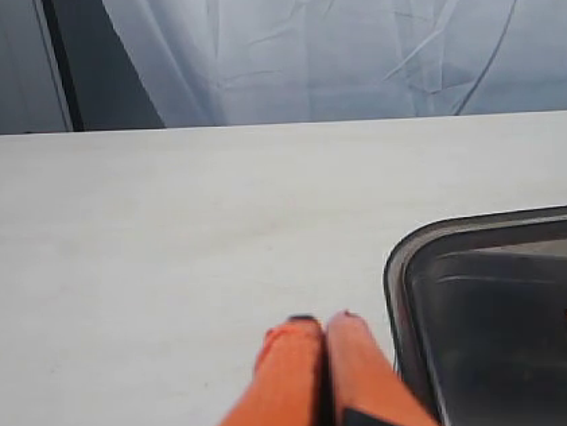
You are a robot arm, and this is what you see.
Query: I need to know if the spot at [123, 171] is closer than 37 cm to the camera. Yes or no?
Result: no
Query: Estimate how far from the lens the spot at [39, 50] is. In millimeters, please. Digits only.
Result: 1029
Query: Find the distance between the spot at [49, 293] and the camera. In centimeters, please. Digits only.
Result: 47.5
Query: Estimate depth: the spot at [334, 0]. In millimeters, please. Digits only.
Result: 715
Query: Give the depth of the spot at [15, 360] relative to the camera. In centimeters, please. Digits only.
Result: 42.1
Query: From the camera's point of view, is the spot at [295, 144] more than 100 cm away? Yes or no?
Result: no
